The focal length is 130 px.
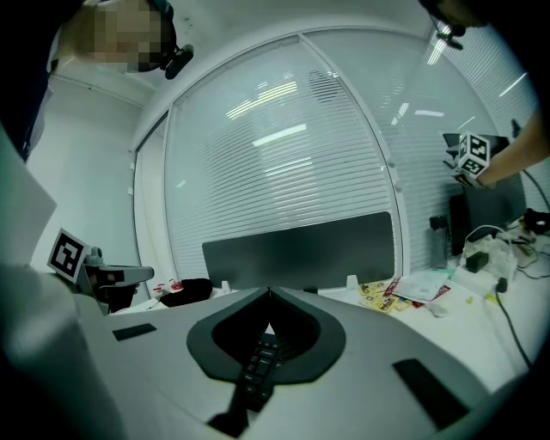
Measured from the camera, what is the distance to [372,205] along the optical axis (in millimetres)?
399

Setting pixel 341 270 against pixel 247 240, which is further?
pixel 247 240

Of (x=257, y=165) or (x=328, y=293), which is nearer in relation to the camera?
(x=328, y=293)

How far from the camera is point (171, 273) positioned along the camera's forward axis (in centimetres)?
84.2

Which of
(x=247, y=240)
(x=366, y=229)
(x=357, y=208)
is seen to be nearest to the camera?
(x=366, y=229)

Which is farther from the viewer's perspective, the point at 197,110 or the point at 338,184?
the point at 197,110

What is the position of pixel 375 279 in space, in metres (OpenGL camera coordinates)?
(0.359, -0.199, -0.364)

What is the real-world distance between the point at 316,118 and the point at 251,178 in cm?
38.8

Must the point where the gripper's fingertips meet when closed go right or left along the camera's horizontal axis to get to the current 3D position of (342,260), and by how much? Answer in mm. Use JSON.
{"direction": "right", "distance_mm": 241}

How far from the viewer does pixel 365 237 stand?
0.375m

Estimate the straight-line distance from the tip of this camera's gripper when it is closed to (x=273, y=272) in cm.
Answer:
40.2

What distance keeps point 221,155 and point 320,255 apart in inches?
25.92

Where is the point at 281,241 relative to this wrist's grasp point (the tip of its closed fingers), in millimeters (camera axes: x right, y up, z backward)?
(37, -17, -361)

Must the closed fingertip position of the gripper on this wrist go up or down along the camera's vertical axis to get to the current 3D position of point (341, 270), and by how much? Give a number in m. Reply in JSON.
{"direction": "down", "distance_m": 0.111}

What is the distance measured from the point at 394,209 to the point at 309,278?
39.8 cm

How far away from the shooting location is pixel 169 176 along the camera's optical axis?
758 millimetres

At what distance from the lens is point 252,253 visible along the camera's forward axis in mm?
508

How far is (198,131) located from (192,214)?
21.39 inches

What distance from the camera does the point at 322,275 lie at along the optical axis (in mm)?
425

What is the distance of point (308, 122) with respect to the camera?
18.16 inches

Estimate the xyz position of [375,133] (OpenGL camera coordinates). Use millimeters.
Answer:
(402, 351, -375)

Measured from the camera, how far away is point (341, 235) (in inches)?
15.76

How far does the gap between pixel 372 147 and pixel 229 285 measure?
33.30 inches

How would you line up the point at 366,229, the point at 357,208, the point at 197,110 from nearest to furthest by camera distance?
the point at 366,229 → the point at 357,208 → the point at 197,110

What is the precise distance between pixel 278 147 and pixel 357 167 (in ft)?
1.080

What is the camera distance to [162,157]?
30.52 inches

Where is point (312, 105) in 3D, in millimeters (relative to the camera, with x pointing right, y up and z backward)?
(175, 524, -451)
